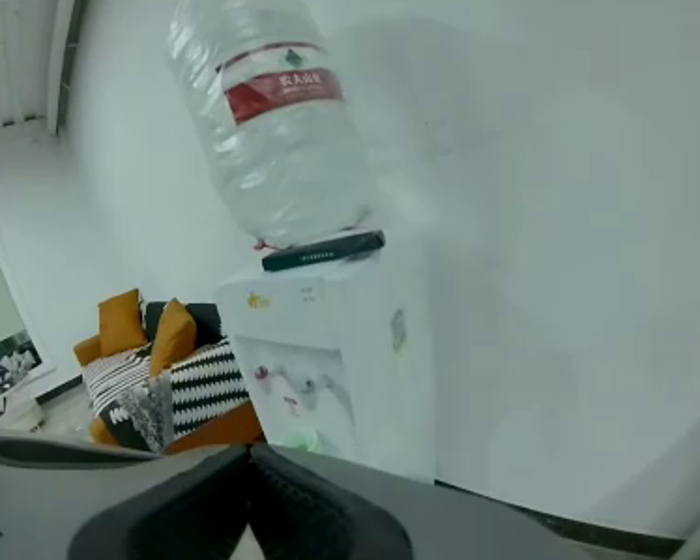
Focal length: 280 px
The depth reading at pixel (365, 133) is 0.56 metres.
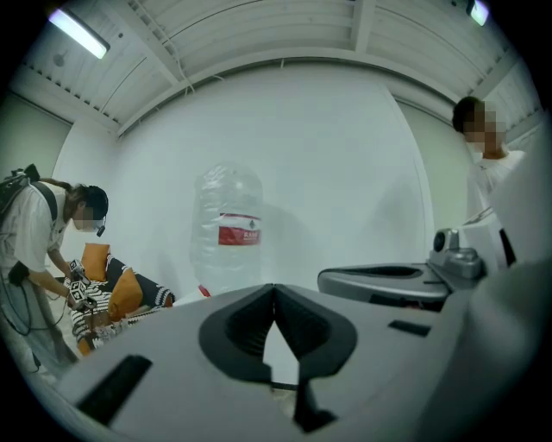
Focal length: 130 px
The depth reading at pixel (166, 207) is 0.82 metres.
